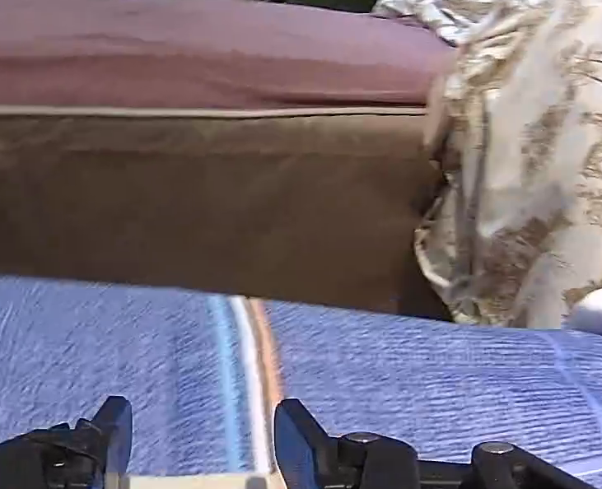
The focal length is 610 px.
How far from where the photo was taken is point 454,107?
799 millimetres

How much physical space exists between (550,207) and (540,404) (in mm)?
363

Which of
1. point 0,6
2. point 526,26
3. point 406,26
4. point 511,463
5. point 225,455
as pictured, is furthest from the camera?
point 406,26

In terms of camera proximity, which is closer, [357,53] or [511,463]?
[511,463]

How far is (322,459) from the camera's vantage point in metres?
0.095

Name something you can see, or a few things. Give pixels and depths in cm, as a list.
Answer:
- mauve bed [74,52]: 72.3 cm

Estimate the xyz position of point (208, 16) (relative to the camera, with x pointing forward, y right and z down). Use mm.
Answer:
(1034, -153, -403)

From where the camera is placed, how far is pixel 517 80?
720 millimetres

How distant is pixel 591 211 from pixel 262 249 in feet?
1.424

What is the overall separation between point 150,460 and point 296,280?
0.646 meters

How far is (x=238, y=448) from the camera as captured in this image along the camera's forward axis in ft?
0.780

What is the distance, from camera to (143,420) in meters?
0.242

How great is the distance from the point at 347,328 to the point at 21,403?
0.164 m

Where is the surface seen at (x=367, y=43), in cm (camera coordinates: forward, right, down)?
(106.5, 12.6, -35.7)

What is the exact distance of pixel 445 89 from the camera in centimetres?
81.9

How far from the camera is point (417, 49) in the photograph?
1.078m

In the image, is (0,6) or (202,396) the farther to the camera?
(0,6)

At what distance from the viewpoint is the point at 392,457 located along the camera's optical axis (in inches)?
3.56
